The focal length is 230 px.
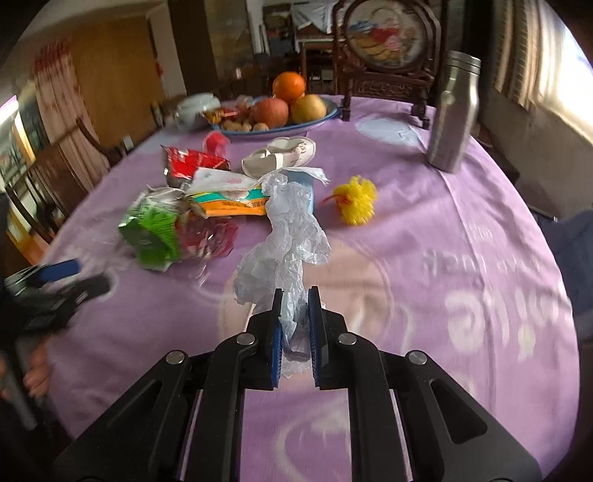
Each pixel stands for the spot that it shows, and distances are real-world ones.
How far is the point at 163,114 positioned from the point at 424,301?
8.697ft

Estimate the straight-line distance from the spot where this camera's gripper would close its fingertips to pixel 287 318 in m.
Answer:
0.03

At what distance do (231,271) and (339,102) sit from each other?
1.830 feet

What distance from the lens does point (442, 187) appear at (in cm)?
29.0

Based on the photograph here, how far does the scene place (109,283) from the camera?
0.730 ft

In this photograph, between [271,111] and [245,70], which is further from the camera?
[245,70]

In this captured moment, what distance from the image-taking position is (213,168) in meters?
0.31

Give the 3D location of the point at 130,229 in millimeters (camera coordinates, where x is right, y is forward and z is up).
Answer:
(-186, 205, 8)

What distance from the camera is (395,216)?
257 millimetres

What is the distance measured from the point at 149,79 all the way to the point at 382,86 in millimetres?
2444

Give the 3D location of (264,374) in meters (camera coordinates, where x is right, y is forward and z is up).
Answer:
(-0.011, 0.065, -0.045)

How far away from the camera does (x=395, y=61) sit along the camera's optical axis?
15.11 inches

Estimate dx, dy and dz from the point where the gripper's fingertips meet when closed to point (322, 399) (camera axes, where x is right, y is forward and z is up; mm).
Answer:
(17, 9, -85)

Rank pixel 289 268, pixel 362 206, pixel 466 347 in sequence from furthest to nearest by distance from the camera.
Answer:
pixel 362 206
pixel 466 347
pixel 289 268

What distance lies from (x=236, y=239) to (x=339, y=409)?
0.662 ft

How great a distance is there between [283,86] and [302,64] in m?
0.92

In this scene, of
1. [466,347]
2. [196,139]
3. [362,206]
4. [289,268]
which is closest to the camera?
[289,268]

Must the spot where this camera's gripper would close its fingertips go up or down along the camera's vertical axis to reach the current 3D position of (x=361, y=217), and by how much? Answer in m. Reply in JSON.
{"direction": "up", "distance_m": 0.057}

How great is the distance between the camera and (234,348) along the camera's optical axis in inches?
2.80

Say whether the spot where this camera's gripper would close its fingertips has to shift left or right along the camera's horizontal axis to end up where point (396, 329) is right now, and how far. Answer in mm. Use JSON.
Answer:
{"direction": "right", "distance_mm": 83}

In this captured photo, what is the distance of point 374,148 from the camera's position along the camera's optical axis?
1.238 ft

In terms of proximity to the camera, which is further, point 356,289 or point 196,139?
point 196,139

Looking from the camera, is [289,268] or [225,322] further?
[225,322]

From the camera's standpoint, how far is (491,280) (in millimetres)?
180

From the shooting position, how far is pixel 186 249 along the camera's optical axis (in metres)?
0.21

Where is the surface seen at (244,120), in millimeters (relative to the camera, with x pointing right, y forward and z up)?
(-122, 468, 268)

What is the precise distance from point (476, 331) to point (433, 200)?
185mm
